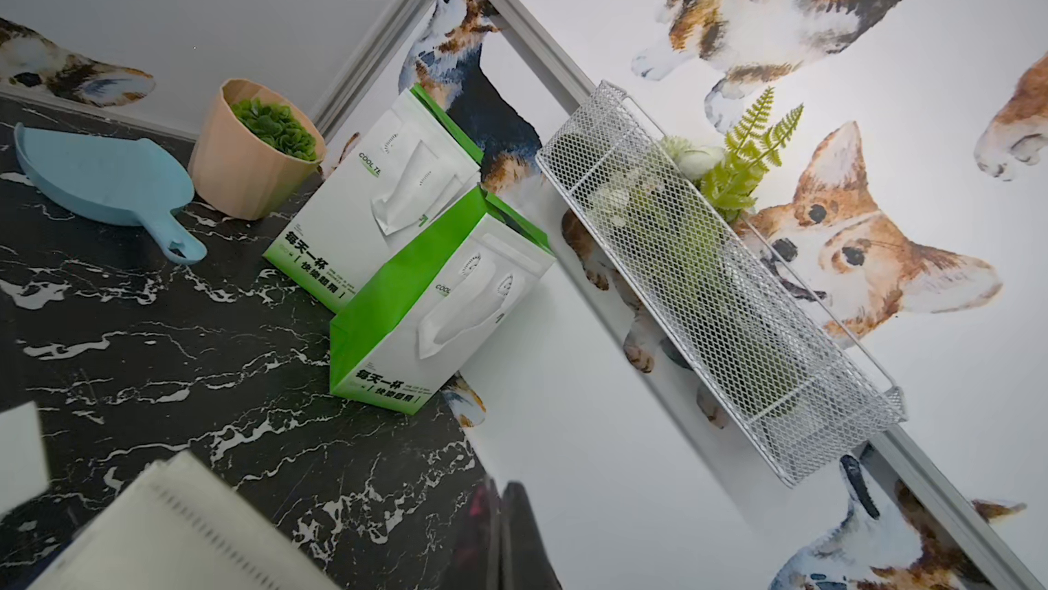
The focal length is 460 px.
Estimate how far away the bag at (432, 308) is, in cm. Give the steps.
Physical span ≈ 13.7 cm
Opposite edges: (386, 264), (476, 350)
Apparent span = sqrt((476 - 386)^2 + (350 - 264)^2) = 124 px
Depth = focal length * physical span / apparent span = 460 * 13.7 / 124 = 50.8 cm
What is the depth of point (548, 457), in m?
0.619
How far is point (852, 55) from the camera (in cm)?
50.3
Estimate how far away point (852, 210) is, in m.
0.495
